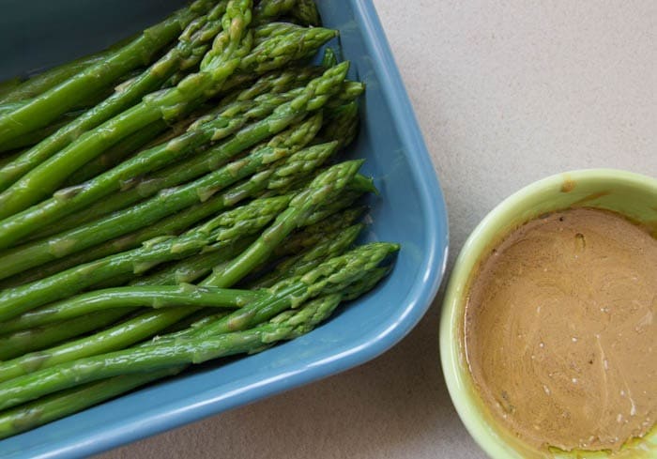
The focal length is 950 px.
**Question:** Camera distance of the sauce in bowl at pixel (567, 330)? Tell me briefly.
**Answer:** Estimated at 311 mm.

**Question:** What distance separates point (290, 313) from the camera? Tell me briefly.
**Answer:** About 305 mm.

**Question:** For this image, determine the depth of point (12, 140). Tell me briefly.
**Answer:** Its depth is about 310 mm.

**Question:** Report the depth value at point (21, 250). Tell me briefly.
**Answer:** About 302 mm.

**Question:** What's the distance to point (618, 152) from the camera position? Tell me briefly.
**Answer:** Around 342 mm.

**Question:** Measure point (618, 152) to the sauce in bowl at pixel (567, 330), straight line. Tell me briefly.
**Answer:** Just about 73 mm.

